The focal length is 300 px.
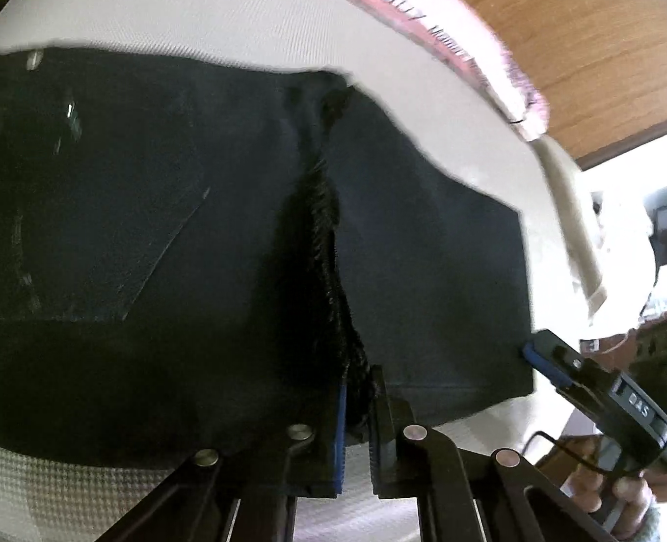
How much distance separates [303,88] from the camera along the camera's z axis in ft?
0.596

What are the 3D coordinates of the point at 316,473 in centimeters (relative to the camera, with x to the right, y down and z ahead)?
(-0.5, 5.2, 6.5)

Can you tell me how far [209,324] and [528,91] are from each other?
0.679 m

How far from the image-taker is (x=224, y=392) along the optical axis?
115 mm

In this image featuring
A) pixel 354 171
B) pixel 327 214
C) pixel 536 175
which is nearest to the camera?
pixel 327 214

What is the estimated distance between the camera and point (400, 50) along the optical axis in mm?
316

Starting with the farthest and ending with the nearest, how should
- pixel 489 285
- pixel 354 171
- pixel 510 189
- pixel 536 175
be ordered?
pixel 536 175
pixel 510 189
pixel 489 285
pixel 354 171

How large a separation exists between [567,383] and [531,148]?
68.1cm

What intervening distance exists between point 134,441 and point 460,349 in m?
0.217

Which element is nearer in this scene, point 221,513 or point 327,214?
point 221,513

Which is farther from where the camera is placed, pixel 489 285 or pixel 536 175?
pixel 536 175

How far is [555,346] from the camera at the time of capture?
0.166 meters

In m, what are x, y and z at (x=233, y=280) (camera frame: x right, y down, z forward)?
(-0.046, 0.004, 0.133)

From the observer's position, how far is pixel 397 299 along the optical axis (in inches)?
7.56

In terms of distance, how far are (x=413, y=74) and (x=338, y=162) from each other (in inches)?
9.34

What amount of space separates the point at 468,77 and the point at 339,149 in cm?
41.1

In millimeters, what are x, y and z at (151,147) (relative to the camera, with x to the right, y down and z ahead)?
(-90, -62, 121)

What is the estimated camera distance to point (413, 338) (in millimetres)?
188

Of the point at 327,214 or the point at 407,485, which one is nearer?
the point at 407,485

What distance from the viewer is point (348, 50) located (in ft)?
0.821

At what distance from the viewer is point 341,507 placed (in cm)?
13.1

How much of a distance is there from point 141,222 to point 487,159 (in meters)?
0.409

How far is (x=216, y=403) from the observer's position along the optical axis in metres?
0.111
